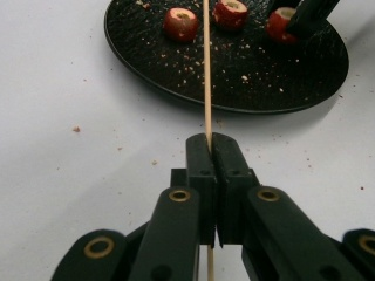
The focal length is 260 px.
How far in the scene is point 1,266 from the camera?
11.6 centimetres

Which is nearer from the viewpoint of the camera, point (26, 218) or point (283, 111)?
point (26, 218)

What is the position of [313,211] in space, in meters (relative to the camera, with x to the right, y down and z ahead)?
(0.075, 0.042, 0.152)

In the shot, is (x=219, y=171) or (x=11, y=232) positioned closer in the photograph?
(x=219, y=171)

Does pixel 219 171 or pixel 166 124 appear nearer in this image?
pixel 219 171

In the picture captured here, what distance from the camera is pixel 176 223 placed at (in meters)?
0.06

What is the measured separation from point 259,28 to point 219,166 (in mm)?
213

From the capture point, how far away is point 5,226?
12.6 centimetres

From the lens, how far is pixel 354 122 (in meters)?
0.20

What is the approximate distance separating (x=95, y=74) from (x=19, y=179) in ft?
0.32

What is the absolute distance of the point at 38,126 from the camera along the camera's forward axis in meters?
0.16

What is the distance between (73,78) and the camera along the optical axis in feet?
0.63

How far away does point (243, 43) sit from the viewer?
0.23m

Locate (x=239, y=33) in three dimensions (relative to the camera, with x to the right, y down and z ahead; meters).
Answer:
(0.050, -0.102, 0.242)

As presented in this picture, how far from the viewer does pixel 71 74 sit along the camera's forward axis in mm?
194

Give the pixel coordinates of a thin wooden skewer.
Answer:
(206,70)

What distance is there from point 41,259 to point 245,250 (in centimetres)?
10.0
